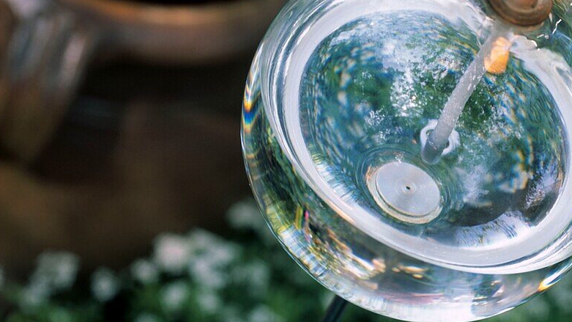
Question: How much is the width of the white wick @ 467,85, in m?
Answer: Looks like 0.005 m.

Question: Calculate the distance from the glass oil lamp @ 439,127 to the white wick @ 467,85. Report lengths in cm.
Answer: Close to 2.0 cm.

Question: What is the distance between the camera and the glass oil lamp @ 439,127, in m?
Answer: 0.484 m or so.

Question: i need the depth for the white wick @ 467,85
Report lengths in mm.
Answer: The camera is 471 mm from the white wick @ 467,85.

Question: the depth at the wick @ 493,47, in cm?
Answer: 46.8 cm or so.

